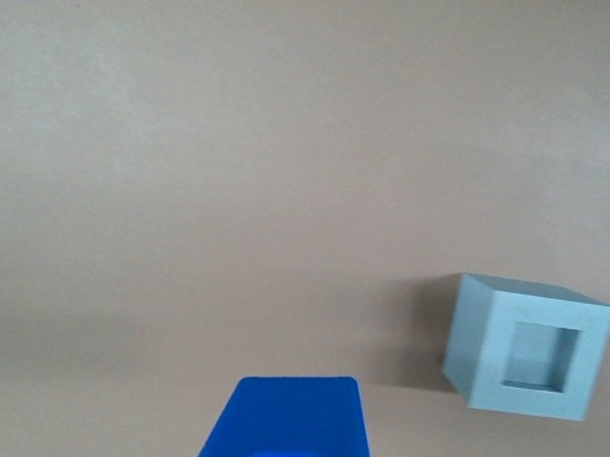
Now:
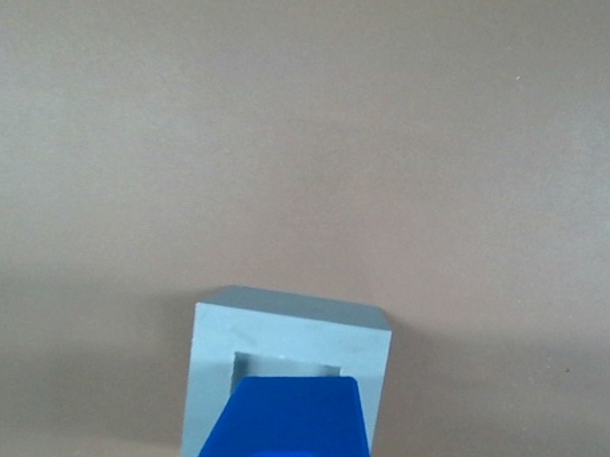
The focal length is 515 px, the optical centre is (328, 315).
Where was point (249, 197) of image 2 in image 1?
[480, 211]
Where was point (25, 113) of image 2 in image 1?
[325, 151]
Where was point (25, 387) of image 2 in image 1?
[309, 348]
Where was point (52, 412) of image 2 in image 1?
[327, 366]
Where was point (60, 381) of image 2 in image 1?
[335, 343]
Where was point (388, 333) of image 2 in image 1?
out of view
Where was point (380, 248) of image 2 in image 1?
[567, 246]
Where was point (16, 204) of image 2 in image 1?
[313, 216]
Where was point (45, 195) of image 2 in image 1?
[335, 209]
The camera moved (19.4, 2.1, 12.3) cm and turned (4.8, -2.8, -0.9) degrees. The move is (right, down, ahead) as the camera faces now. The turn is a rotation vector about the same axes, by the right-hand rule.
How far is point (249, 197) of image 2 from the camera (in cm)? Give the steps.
Match in image 1: (480, 211)
Lens distortion: small
Without the rotation = (480, 211) rotated by (-4.8, 2.8, 0.9) degrees = (507, 257)
Shift in x = 507 − 249 = 258 px
Pixels from centre = 507 − 328 = 179 px
Depth = (focal length × move right − pixels from centre × move ahead) / shift = (515 × 19.4 − 179 × 12.3) / 258 = (9991 − 2201.7) / 258 = 7789.3 / 258 = 30.2 cm
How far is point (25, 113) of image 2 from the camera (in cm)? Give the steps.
Match in image 1: (325, 151)
Lens distortion: small
Without the rotation = (325, 151) rotated by (-4.8, 2.8, 0.9) degrees = (352, 197)
Shift in x = 352 − 25 = 327 px
Pixels from centre = 352 − 328 = 24 px
Depth = (focal length × move right − pixels from centre × move ahead) / shift = (515 × 19.4 − 24 × 12.3) / 327 = (9991 − 295.2) / 327 = 9695.8 / 327 = 29.7 cm
